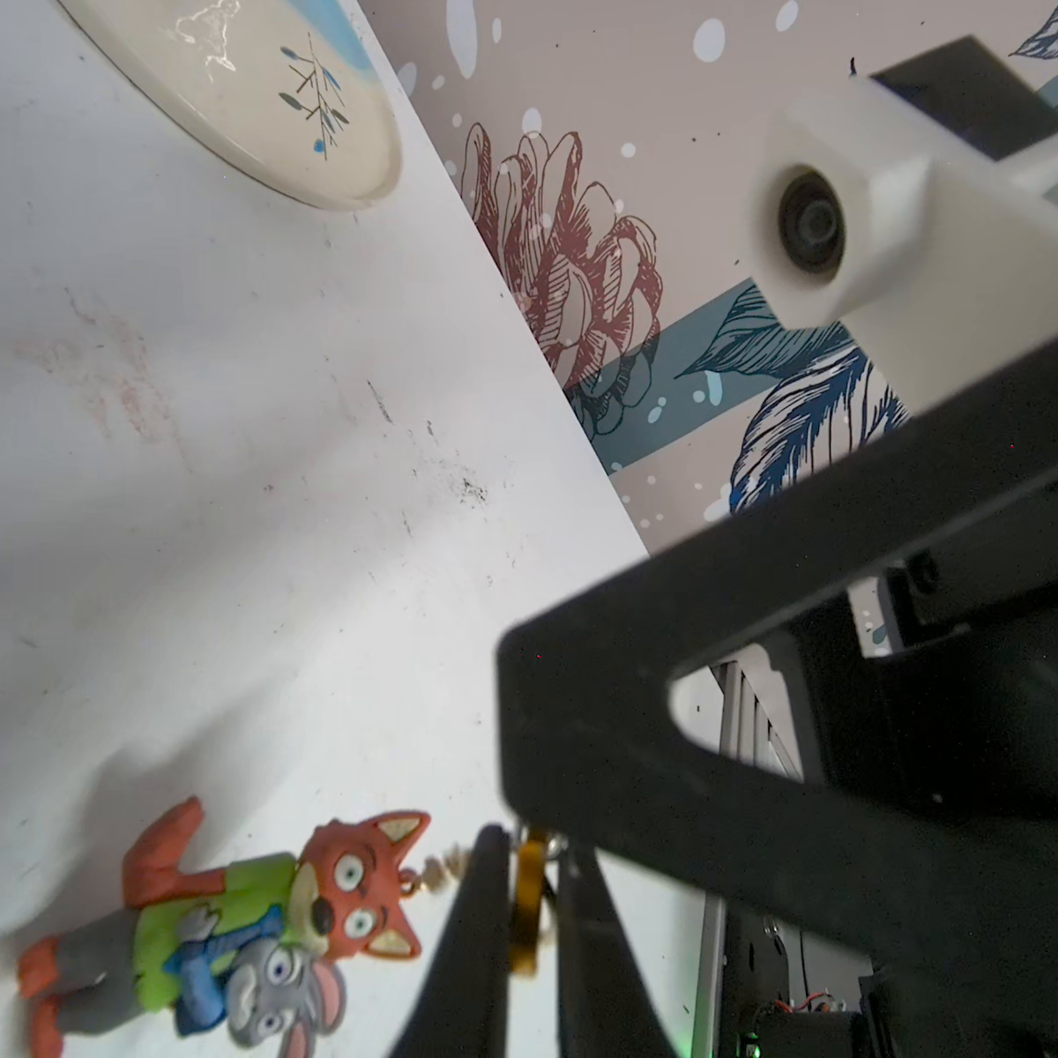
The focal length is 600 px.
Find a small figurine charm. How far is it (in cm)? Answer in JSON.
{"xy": [222, 945], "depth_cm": 12.3}
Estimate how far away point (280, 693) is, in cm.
19.1
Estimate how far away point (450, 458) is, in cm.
31.8
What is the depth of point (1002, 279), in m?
0.099
